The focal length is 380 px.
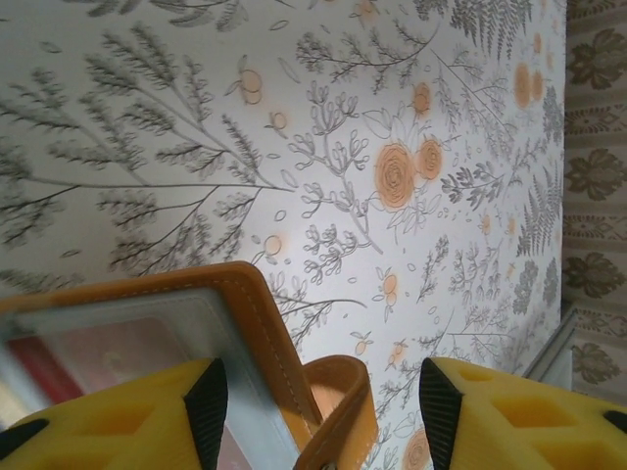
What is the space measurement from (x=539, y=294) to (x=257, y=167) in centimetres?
40.6

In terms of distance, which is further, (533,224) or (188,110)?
(533,224)

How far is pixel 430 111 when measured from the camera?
0.817 ft

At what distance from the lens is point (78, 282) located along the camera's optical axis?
120mm

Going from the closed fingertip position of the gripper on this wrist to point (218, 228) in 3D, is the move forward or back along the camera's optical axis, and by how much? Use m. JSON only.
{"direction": "forward", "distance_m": 0.058}

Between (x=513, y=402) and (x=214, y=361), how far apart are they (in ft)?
0.203

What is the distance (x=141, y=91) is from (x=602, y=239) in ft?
1.901

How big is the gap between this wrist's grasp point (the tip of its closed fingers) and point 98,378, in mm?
63

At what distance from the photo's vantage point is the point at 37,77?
4.26 inches

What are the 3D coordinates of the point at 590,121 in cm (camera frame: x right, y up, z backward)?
(35.0, 14.6, -48.4)

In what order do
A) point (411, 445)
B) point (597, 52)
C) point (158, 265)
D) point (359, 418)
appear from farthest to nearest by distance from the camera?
point (597, 52) → point (411, 445) → point (158, 265) → point (359, 418)

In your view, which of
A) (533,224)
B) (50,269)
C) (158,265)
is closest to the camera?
(50,269)

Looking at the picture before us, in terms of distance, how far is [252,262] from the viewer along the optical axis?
6.46 inches

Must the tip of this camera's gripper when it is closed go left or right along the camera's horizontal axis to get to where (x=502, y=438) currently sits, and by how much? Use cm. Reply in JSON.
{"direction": "right", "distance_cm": 2.6}

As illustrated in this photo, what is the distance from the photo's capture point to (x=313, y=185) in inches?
7.27

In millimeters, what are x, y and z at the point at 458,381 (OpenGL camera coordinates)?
(28, -29, -75)

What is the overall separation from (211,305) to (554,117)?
470 mm

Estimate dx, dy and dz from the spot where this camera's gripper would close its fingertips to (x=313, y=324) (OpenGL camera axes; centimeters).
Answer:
(-0.3, -1.1, -9.9)

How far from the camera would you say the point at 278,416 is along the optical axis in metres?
0.100

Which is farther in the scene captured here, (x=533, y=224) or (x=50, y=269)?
(x=533, y=224)

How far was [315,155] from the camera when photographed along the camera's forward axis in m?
0.184

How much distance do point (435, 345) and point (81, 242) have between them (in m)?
0.241

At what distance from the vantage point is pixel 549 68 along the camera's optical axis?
39.8 centimetres

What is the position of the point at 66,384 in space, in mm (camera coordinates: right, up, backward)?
(-71, -42, -107)

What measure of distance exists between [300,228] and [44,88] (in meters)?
0.108

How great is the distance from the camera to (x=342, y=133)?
7.68 inches

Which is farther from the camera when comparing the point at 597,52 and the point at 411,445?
the point at 597,52
